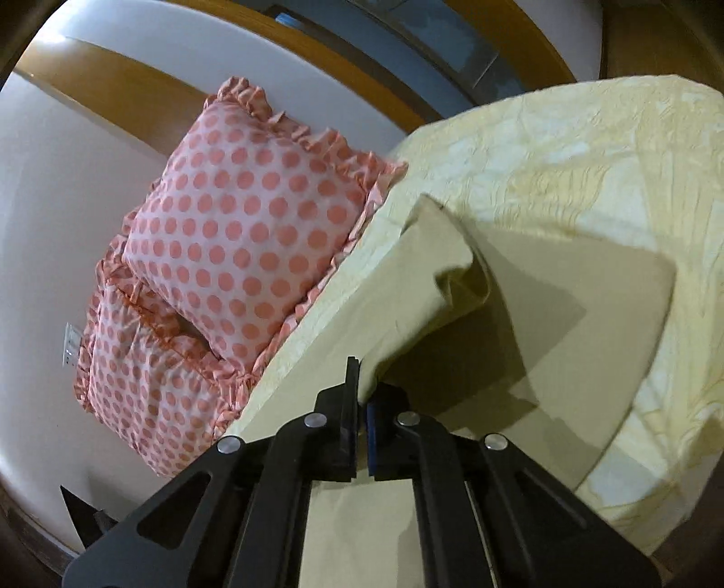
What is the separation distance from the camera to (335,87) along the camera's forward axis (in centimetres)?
49.5

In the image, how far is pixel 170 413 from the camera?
1.455 feet

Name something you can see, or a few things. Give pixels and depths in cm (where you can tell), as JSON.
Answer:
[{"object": "pale yellow bedsheet", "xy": [566, 149], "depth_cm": 12.4}, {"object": "dotted pillows", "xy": [235, 217], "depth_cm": 35.8}, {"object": "wooden headboard", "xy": [113, 97]}]

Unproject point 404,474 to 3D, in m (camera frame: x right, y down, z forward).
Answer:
(0.012, 0.051, 0.067)

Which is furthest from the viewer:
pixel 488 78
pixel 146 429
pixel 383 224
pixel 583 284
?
pixel 488 78

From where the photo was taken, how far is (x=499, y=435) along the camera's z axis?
6.9cm

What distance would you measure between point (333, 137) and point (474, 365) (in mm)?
423

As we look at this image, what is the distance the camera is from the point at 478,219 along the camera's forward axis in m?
0.170

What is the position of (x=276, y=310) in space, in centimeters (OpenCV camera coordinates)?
(-12.5, 2.3, 39.9)

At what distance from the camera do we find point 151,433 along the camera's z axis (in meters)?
0.447

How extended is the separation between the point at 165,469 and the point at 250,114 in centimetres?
79.8

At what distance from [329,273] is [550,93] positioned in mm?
341

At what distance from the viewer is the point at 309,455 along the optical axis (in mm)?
69

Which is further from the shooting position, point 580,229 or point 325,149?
point 325,149

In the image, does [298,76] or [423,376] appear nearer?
[423,376]

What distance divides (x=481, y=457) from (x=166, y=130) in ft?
2.275

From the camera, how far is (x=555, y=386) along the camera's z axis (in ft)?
0.257

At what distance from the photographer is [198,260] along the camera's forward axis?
1.213 feet
